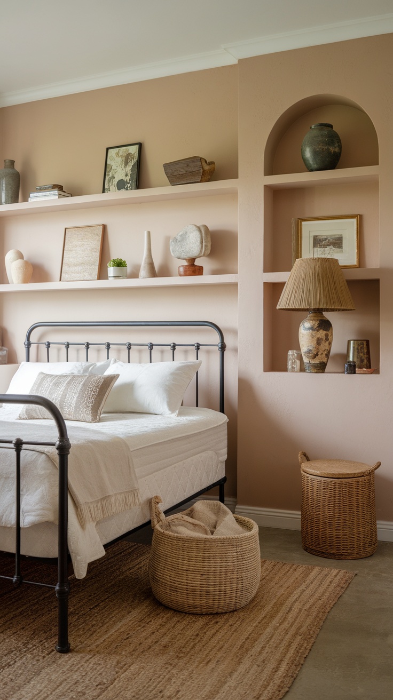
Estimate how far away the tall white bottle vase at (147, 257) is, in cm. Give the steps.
Opposite edges: (147, 230), (147, 278)
Actual size ≈ 30.3 cm
Size in pixels = 278 − 230 = 48 px
Focal length ≈ 610 px
Distance from the camera = focal length × actual size / size in pixels = 610 × 30.3 / 48 = 385.1 cm
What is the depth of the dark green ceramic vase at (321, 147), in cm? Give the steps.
Opposite edges: (321, 122), (321, 170)
Actual size ≈ 26.7 cm
Size in pixels = 170 − 122 = 48 px
Distance from the camera = focal length × actual size / size in pixels = 610 × 26.7 / 48 = 339.3 cm
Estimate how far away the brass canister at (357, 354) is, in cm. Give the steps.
Opposite edges: (359, 339), (359, 368)
Actual size ≈ 16.4 cm
Size in pixels = 368 − 339 = 29 px
Distance from the camera = focal length × actual size / size in pixels = 610 × 16.4 / 29 = 345.0 cm
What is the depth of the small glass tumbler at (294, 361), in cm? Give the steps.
Opposite edges: (294, 349), (293, 372)
Actual size ≈ 13.1 cm
Size in pixels = √((294 − 293)² + (372 − 349)²) = 23 px
Distance from the camera = focal length × actual size / size in pixels = 610 × 13.1 / 23 = 347.4 cm
